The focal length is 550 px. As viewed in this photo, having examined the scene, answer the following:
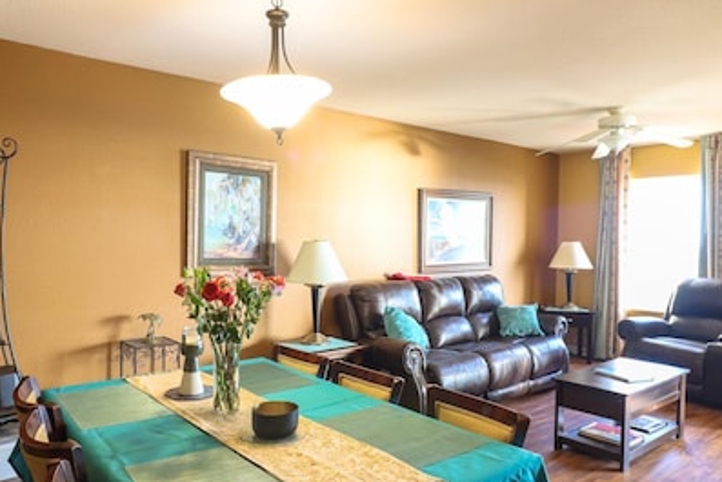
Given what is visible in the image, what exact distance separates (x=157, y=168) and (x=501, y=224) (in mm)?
3969

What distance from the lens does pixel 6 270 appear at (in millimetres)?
3072

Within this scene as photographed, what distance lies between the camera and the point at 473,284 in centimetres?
542

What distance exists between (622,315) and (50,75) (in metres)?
6.02

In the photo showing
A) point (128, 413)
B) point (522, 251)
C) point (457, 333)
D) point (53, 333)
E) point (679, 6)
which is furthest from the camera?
point (522, 251)

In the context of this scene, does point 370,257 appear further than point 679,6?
Yes

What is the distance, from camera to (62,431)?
184 cm

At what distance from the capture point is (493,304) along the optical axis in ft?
18.1

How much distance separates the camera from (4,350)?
10.1ft

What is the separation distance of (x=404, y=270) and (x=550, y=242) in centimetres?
262

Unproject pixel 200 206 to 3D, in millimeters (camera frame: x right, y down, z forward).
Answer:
(-1124, -239, 3850)

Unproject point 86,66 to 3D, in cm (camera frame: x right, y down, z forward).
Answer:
(-168, -106, 337)

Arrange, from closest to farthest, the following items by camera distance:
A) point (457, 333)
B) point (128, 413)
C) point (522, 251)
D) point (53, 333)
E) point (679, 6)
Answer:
point (128, 413), point (679, 6), point (53, 333), point (457, 333), point (522, 251)

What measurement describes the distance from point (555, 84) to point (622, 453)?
2455 mm

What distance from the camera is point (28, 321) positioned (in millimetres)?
3145

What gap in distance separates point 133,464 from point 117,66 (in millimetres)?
2751

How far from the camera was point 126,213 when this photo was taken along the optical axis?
3.53 metres

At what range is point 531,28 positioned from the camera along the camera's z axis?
2924 millimetres

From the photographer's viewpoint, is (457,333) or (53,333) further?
(457,333)

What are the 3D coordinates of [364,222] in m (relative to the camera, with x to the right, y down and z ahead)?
(0.03, -0.16, 4.96)

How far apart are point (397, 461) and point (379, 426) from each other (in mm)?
306

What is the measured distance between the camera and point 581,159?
691 cm

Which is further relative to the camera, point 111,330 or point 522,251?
point 522,251
